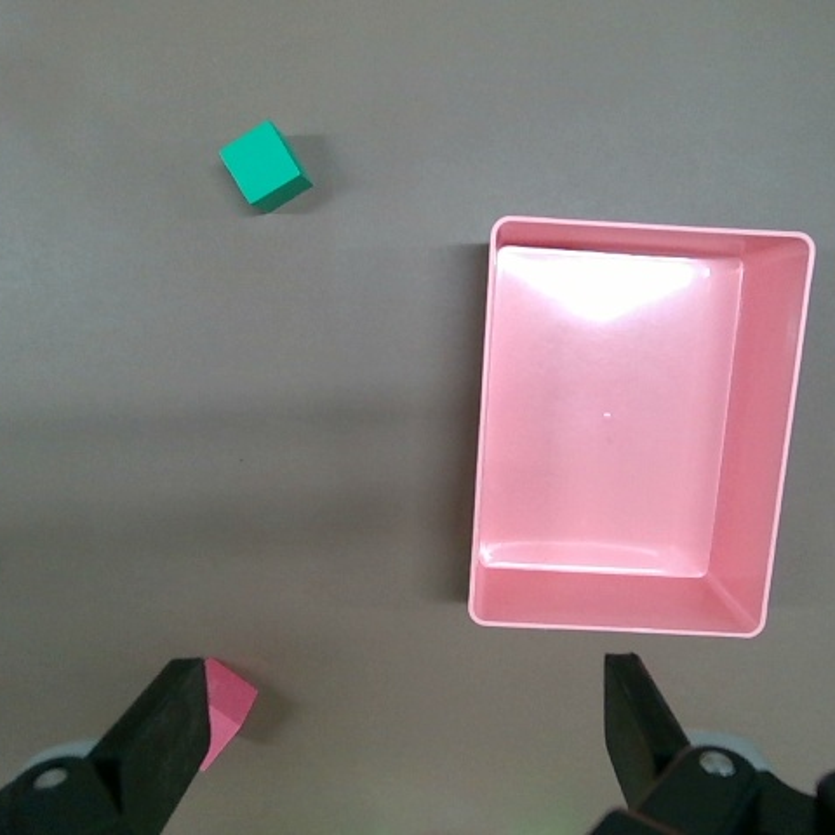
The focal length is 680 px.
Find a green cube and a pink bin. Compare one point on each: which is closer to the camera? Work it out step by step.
Green cube: at (263, 166), depth: about 53.3 cm
Pink bin: at (646, 343), depth: about 60.4 cm
Compare the depths: 53.3 < 60.4
Answer: green cube
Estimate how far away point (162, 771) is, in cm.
12.5
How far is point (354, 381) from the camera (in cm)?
61.4
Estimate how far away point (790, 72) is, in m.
0.564
